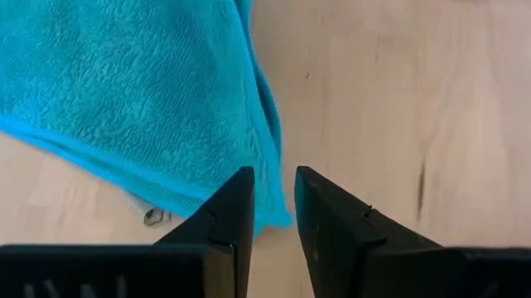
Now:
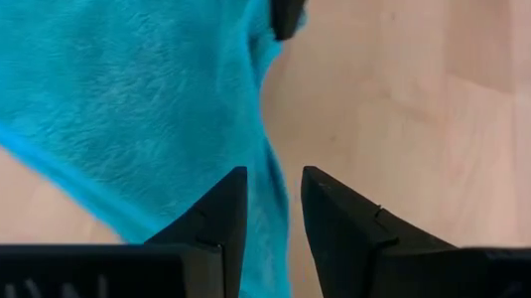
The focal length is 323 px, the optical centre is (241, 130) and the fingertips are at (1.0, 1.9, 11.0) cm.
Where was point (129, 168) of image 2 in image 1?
[121, 129]
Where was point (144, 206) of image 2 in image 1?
[140, 159]
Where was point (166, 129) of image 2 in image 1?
[148, 90]
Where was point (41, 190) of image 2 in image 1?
[47, 163]
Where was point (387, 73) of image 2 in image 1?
[354, 5]
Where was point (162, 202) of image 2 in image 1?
[155, 153]
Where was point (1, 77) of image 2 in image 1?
out of view
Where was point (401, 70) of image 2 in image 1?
out of view
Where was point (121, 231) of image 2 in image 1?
[125, 187]
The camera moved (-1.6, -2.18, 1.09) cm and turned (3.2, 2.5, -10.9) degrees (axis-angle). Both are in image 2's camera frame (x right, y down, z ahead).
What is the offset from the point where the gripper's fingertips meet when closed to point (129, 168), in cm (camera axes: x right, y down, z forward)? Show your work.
In image 1: (121, 129)
Lens distortion: small
Without the rotation = (121, 129) rotated by (-3.2, -2.5, 10.9) degrees = (106, 123)
Shift in y = 123 - 168 = -45 px
Pixels from centre = 123 - 130 = -7 px
Depth = (focal length * move down - pixels from centre * move ahead) / shift = (323 * (-2.18) - (-7) * 1.09) / (-45) = (-704.14 - (-7.63)) / (-45) = -696.51 / (-45) = 15.5 cm
Right of the camera = (x - centre x) * depth / focal length = (129 - 241) * 15.5 / 323 = -5.4 cm
Down from the camera = (y - centre y) * depth / focal length = (168 - 130) * 15.5 / 323 = 1.8 cm
From the fingertips = (right, down, depth) - fingertips = (-5.4, 1.8, 15.5) - (1.0, 1.9, 11.0) = (-6.4, -0.1, 4.5) cm
If I closed now, would that point be between the fingertips? no
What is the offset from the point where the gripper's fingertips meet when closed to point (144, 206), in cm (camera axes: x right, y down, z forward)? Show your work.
In image 1: (140, 159)
Lens distortion: small
Without the rotation = (140, 159) rotated by (-3.2, -2.5, 10.9) degrees = (118, 156)
Shift in y = 156 - 206 = -50 px
Pixels from centre = 156 - 130 = 26 px
Depth = (focal length * move down - pixels from centre * move ahead) / shift = (323 * (-2.18) - 26 * 1.09) / (-50) = (-704.14 - 28.34) / (-50) = -732.48 / (-50) = 14.6 cm
Right of the camera = (x - centre x) * depth / focal length = (144 - 241) * 14.6 / 323 = -4.4 cm
Down from the camera = (y - centre y) * depth / focal length = (206 - 130) * 14.6 / 323 = 3.4 cm
From the fingertips = (right, down, depth) - fingertips = (-4.4, 3.4, 14.6) - (1.0, 1.9, 11.0) = (-5.4, 1.5, 3.6) cm
If I closed now, would that point be between the fingertips? no
